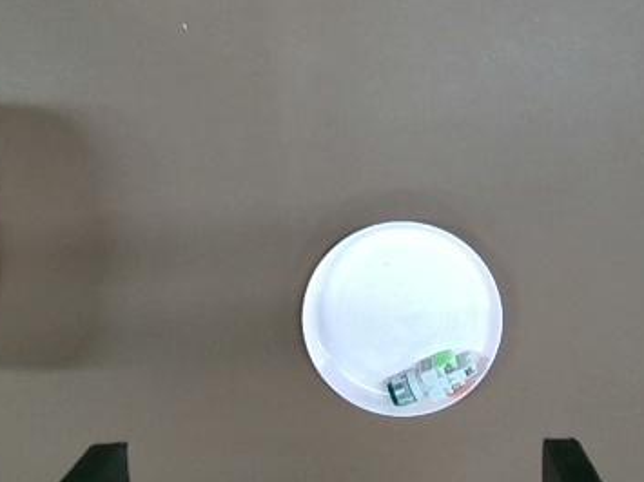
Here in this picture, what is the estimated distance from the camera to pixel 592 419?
2.166 feet

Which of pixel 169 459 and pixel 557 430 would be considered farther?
pixel 169 459

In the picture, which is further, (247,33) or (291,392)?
(291,392)

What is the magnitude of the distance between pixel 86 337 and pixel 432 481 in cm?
36.3

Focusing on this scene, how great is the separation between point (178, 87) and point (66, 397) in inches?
12.72

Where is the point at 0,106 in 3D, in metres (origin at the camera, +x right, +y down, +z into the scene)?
(-0.301, -0.128, 0.679)

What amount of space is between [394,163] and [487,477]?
0.317 m

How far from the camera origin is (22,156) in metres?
0.684

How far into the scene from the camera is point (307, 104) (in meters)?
0.645

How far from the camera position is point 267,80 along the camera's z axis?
0.646 m

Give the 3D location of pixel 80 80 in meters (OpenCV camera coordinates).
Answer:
(-0.224, -0.150, 0.666)

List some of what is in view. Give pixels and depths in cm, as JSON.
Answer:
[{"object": "pale pink plate", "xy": [389, 287], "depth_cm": 65.9}]

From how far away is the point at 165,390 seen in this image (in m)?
0.705

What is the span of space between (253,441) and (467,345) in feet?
0.752

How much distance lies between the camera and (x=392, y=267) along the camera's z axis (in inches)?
25.79

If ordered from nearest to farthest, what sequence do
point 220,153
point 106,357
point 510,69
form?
point 510,69, point 220,153, point 106,357

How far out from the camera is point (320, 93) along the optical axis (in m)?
0.642

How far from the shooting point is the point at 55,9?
2.160 ft
